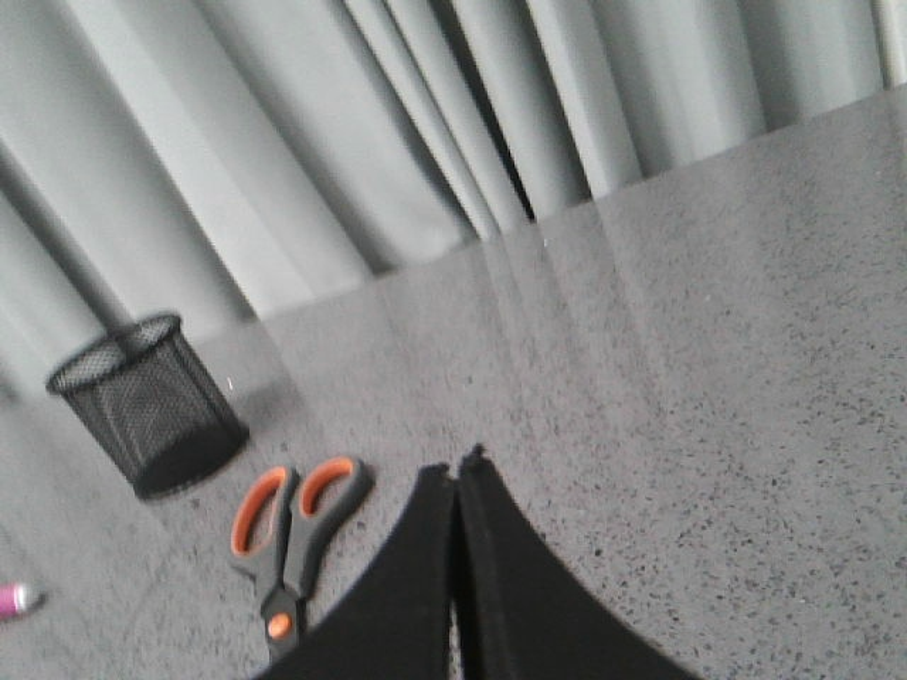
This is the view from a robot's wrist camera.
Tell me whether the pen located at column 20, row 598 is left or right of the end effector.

Left

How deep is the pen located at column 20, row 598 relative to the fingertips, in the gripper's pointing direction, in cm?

23.2 centimeters

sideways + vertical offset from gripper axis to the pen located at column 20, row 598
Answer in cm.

25.4 centimeters left and 22.2 centimeters down

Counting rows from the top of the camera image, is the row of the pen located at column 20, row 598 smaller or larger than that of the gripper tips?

Larger

